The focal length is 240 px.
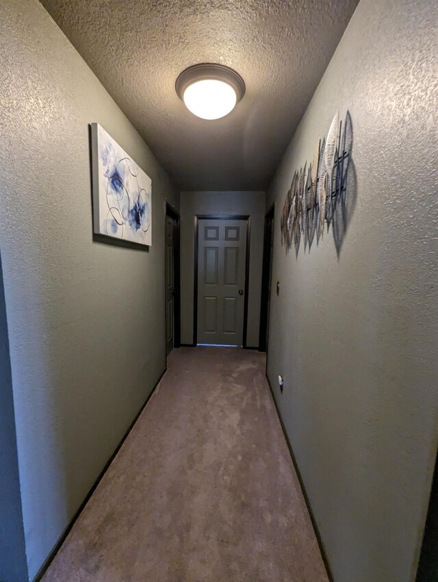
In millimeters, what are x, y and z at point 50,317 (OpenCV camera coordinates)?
(-734, 115, 1053)

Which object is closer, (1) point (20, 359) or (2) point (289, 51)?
(1) point (20, 359)

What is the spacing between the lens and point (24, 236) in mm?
914

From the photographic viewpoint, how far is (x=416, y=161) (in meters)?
0.62

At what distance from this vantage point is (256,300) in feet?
12.1

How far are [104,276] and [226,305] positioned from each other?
2.51 meters

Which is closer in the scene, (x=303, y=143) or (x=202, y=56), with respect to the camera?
(x=202, y=56)

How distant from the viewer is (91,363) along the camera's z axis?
4.47ft

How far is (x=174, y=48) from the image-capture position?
1.15 m

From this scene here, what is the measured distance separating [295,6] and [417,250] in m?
1.08

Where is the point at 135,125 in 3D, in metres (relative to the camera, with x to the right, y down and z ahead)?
(-0.63, -1.24, 1.82)

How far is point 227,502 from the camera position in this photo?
1.38 m

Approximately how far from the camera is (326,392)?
3.76 ft

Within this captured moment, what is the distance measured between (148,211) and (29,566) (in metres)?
2.11

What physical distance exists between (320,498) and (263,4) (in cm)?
216

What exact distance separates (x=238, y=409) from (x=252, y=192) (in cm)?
284

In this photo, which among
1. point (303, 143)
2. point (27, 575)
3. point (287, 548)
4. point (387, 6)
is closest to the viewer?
point (387, 6)

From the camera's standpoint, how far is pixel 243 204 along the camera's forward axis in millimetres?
3537

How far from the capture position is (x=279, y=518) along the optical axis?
50.8 inches

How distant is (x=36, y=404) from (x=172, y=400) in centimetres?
152

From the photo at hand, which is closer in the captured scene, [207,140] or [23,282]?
[23,282]

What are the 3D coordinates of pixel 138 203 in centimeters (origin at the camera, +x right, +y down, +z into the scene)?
(-62, -67, 187)

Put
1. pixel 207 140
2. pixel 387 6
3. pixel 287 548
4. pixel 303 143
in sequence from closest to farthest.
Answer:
pixel 387 6 < pixel 287 548 < pixel 303 143 < pixel 207 140
